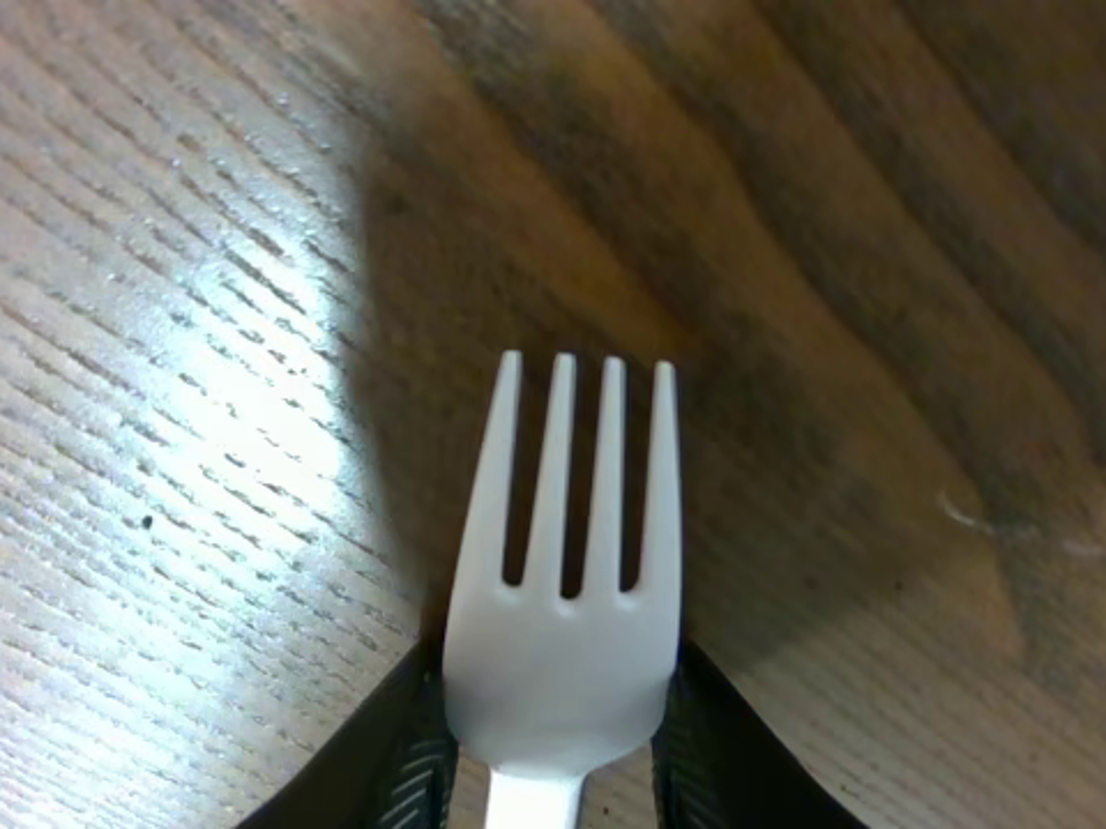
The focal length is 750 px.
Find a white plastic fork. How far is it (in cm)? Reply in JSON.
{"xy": [556, 664], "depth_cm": 8.5}
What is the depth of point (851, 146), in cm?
6.8
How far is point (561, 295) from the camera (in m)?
0.075
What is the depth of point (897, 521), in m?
0.087
